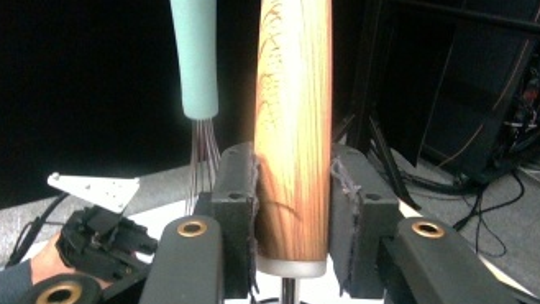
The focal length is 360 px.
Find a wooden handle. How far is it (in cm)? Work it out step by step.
Position in the image: (294, 64)
Edge pixels: (257, 110), (331, 112)
Size in pixels = sqrt((331 - 257)^2 + (112 - 110)^2) = 74 px
Actual size ≈ 2.3 cm
Depth = focal length * actual size / size in pixels = 360 * 2.3 / 74 = 11.2 cm
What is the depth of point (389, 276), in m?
0.072
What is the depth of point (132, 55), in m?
1.171
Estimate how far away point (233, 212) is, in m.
0.076
